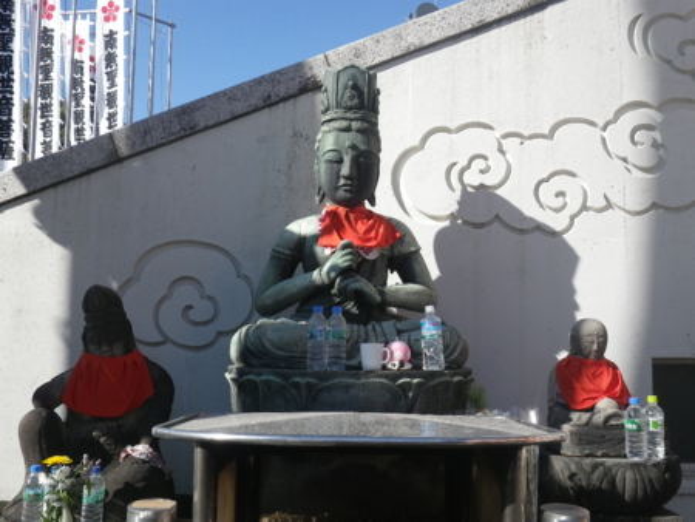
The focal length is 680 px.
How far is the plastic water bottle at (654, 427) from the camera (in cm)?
223.2
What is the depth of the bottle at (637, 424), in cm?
222.3
